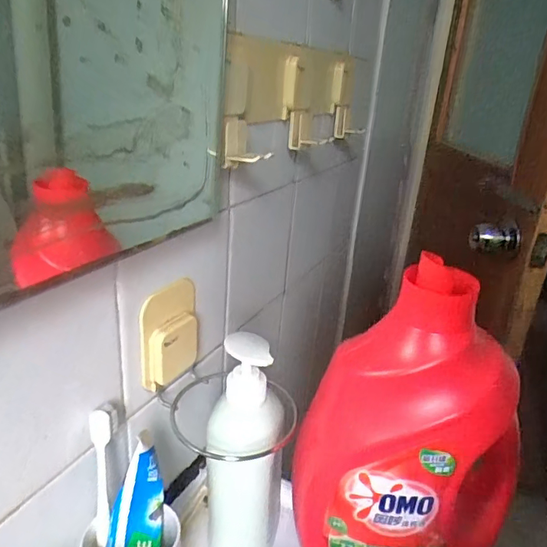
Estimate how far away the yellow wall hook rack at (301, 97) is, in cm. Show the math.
Opposite edges: (223, 130), (364, 131)
True size ≈ 15.8 cm
Size in the image = √((364 - 223)² + (131 - 130)²) = 141 px
Focal length ≈ 470 px
Depth = focal length × true size / size in the image = 470 × 15.8 / 141 = 52.7 cm
